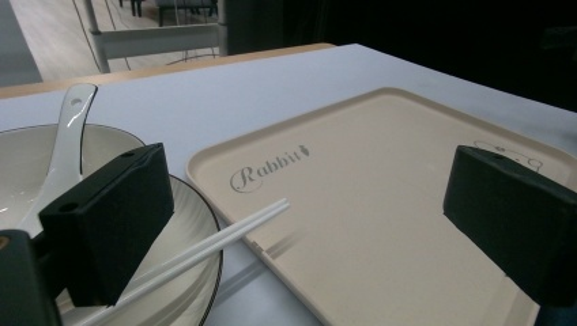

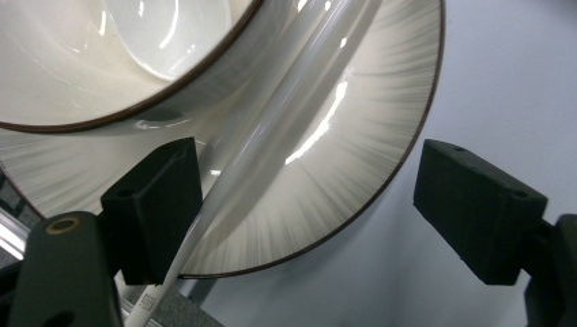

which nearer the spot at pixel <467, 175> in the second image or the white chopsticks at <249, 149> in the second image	spot at pixel <467, 175> in the second image
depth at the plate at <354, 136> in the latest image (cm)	12.0
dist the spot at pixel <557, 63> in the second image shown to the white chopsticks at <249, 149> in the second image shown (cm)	13.6
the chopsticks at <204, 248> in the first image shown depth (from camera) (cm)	16.3
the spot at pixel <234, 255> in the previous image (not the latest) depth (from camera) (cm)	20.4
